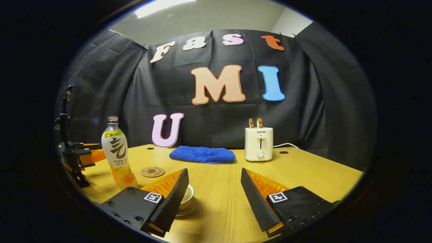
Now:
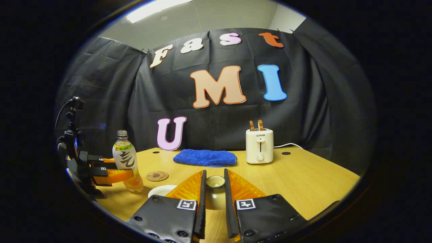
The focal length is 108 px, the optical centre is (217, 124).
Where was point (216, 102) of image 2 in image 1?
[215, 99]
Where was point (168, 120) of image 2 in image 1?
[164, 116]
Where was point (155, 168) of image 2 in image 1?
[150, 164]
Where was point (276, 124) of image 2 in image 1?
[274, 123]
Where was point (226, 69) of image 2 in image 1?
[228, 68]
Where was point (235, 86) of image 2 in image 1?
[235, 85]
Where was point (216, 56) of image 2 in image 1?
[218, 54]
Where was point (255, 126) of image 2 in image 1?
[254, 124]
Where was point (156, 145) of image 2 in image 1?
[151, 142]
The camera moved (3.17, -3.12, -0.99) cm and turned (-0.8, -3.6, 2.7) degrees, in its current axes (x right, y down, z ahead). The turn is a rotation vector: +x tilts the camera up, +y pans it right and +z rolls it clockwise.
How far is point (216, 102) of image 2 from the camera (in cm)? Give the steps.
Same point in image 1: (215, 99)
Lens distortion: small
Without the rotation = (215, 99) rotated by (0.8, 3.6, -2.7) degrees = (221, 97)
Parallax in x = 221 - 216 = 5 px, too small to triangulate
Estimated depth ≈ 76.3 cm
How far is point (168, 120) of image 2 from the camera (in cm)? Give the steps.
Same point in image 1: (164, 116)
Lens distortion: small
Without the rotation = (164, 116) rotated by (0.8, 3.6, -2.7) degrees = (172, 117)
Parallax in x = 172 - 168 = 4 px, too small to triangulate
Estimated depth ≈ 86.3 cm
